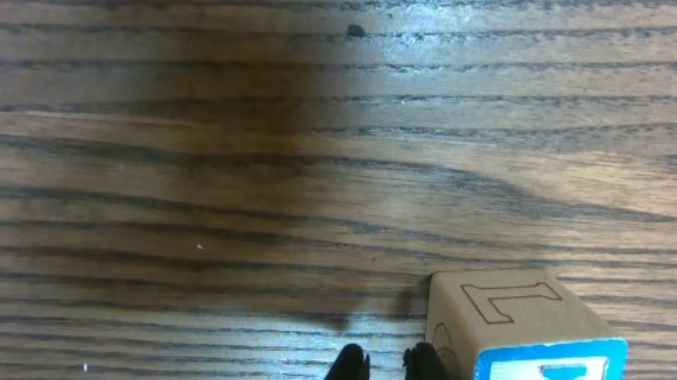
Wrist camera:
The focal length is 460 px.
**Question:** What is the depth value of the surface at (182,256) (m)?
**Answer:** approx. 0.098 metres

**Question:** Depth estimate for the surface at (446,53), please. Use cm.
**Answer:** approx. 9.0 centimetres

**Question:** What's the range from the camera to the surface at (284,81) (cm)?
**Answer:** approx. 9.0 centimetres

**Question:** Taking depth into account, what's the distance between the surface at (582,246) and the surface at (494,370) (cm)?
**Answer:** approx. 4.5 centimetres

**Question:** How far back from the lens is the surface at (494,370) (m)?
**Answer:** approx. 0.077 metres

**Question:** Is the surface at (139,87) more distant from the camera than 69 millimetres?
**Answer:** yes

